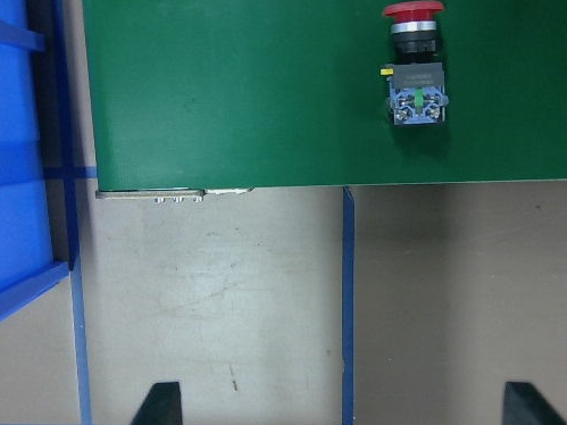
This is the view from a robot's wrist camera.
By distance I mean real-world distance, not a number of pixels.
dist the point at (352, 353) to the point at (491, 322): 12.4 centimetres
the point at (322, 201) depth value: 44.6 centimetres
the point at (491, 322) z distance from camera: 45.4 centimetres
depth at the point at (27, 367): 48.7 centimetres
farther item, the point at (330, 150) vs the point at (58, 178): The point at (58, 178)
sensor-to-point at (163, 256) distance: 46.3 centimetres
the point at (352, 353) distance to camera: 46.6 centimetres
